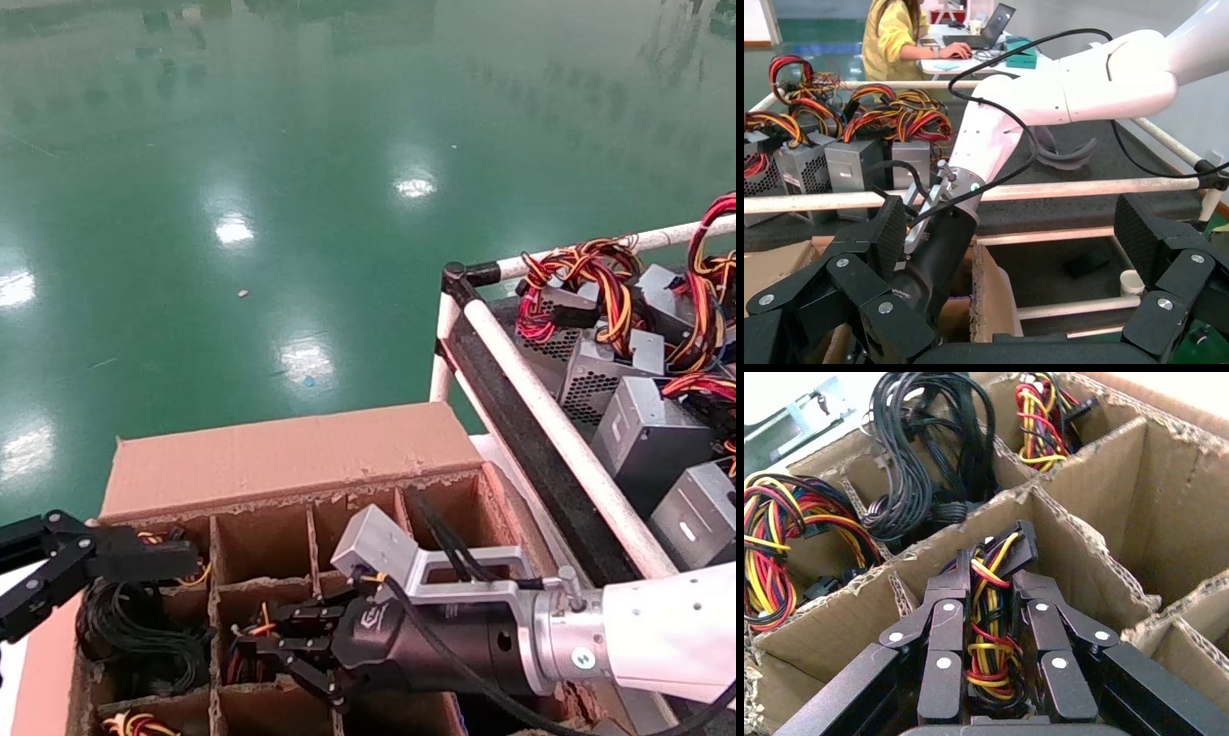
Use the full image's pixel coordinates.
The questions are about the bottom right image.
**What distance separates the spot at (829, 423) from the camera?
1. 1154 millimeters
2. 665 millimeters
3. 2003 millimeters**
3.

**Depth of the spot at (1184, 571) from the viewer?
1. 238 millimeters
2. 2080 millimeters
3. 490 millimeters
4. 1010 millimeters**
1.

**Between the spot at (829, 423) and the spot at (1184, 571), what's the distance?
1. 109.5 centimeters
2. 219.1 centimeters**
2.

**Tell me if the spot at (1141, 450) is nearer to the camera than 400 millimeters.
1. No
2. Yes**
2.

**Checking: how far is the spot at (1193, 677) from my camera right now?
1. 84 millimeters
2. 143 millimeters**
2.

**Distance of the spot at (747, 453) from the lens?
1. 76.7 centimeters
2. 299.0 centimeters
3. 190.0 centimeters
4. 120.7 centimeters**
3.

